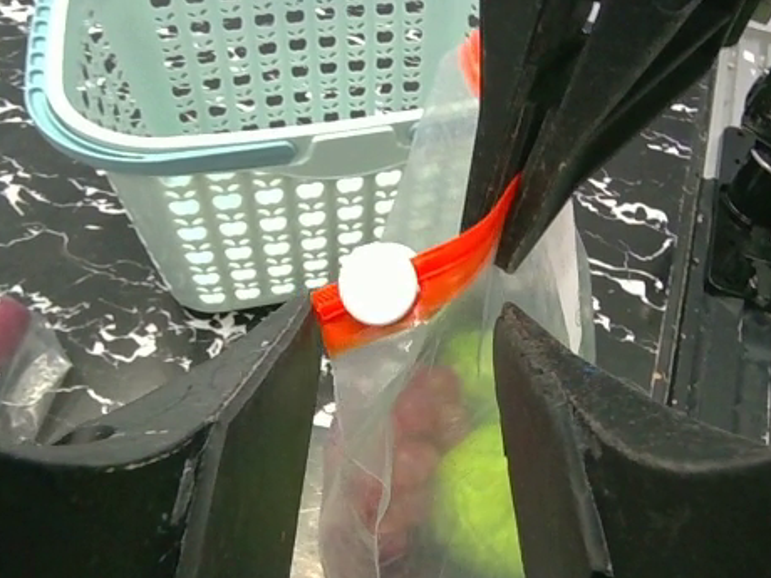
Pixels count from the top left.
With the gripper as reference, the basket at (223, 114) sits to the left.
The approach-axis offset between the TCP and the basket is 314 mm.
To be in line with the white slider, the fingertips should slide 4 mm left.
